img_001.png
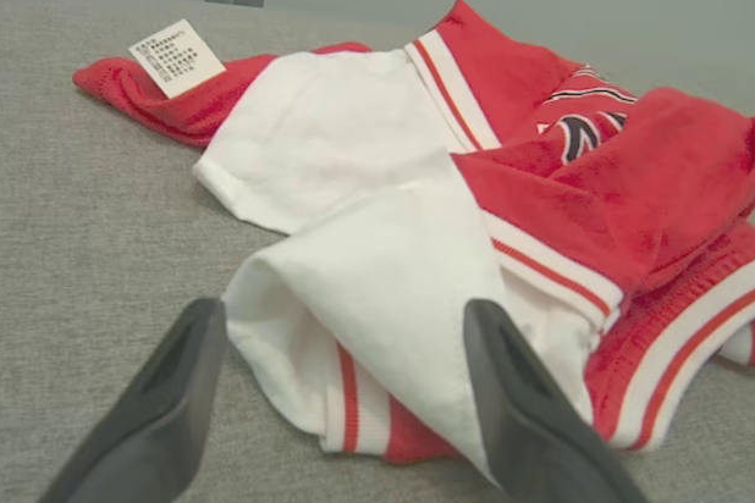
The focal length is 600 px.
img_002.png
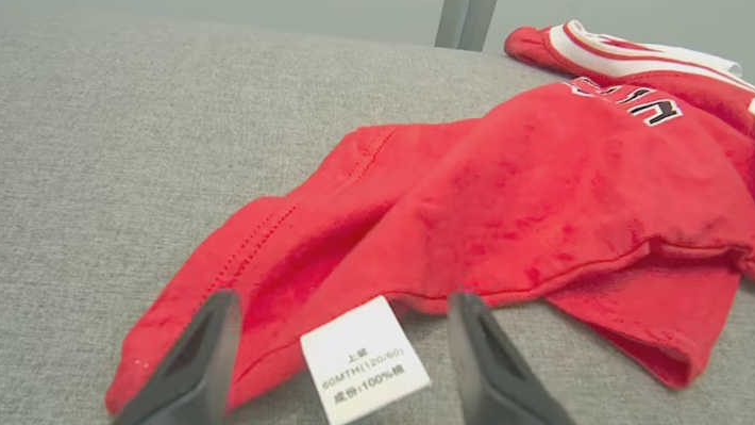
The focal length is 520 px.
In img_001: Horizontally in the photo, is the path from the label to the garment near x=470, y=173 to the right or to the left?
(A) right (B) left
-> A
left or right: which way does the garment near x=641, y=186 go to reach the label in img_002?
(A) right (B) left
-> B
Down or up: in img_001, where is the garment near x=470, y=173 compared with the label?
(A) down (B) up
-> A
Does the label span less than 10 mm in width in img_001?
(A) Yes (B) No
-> B
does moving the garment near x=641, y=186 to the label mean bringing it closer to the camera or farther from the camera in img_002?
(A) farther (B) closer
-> B
